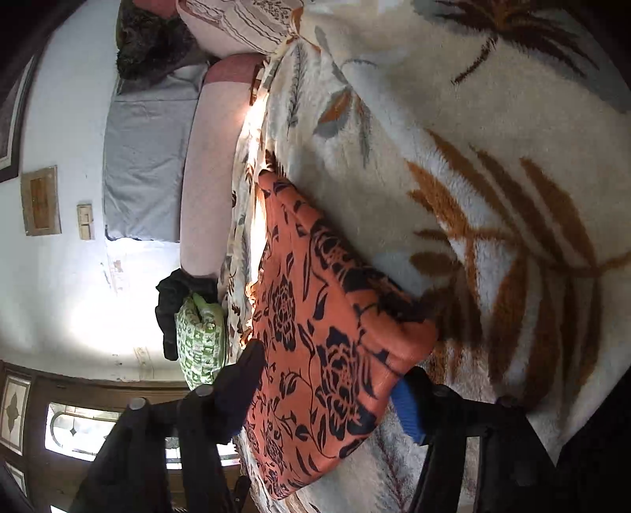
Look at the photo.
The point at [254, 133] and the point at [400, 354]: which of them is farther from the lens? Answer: point at [254, 133]
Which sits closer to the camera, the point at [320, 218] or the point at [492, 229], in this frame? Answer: point at [492, 229]
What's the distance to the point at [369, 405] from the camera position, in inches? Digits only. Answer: 3.9
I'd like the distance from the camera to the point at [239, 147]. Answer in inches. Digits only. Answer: 20.6
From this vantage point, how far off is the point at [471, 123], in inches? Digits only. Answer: 2.8
